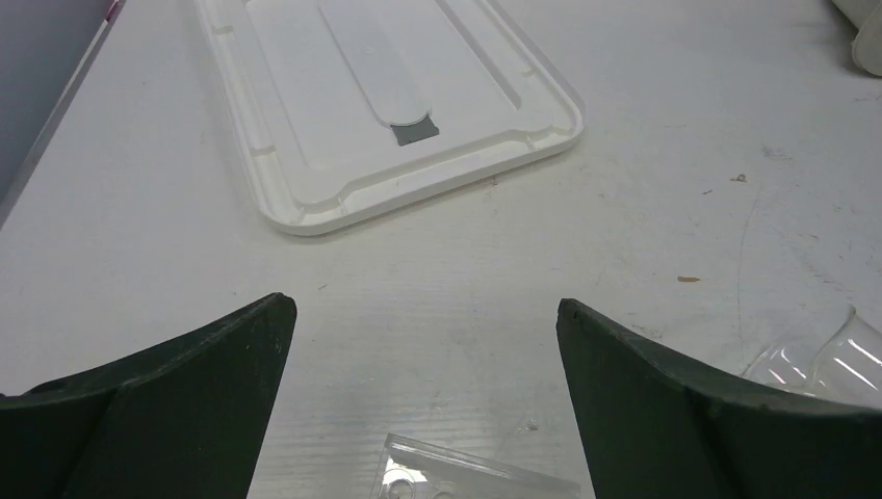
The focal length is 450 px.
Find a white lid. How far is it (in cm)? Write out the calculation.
Pixel: (399, 98)
Opposite edges: (235, 123), (524, 36)
Span in pixels = sqrt((524 - 235)**2 + (123 - 36)**2) = 302 px
Actual span ~ 22.2 cm
Distance = focal length * actual span / span in pixels = 450 * 22.2 / 302 = 33.1 cm
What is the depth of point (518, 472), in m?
0.198
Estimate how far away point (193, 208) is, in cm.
26.8
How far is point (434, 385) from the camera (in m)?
0.217
